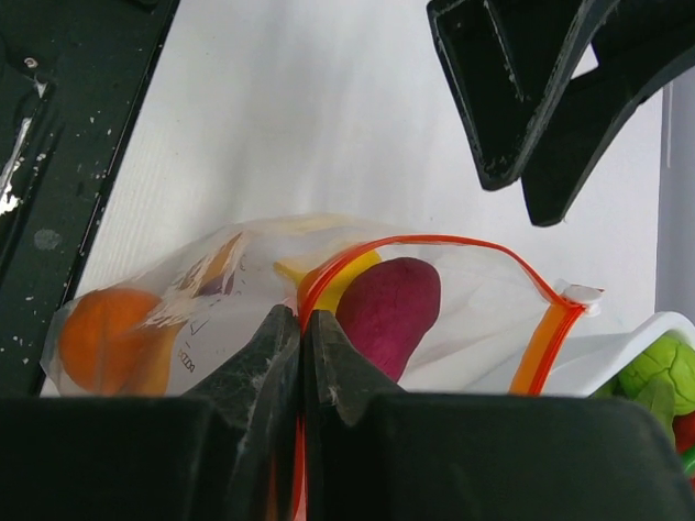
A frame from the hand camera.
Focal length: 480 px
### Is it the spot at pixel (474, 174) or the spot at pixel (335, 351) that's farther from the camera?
spot at pixel (474, 174)

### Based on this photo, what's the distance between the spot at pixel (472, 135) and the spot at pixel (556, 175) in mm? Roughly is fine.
77

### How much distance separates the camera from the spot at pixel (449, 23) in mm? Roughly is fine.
209

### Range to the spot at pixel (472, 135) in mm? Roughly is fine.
209

